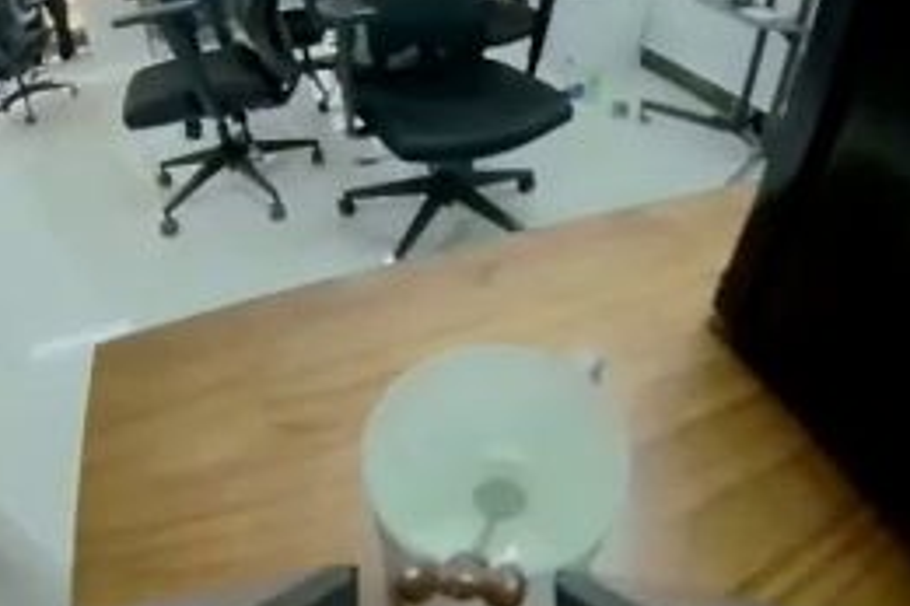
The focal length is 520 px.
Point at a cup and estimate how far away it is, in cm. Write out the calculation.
Location: (495, 457)
Opposite edges: (369, 497), (624, 497)
Apparent span = 624 - 369 = 255 px
Actual span ≈ 7.3 cm
Distance from the camera = focal length · actual span / apparent span = 520 · 7.3 / 255 = 14.9 cm
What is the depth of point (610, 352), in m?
0.30
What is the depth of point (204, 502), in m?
0.24
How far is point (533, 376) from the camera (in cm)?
17.3
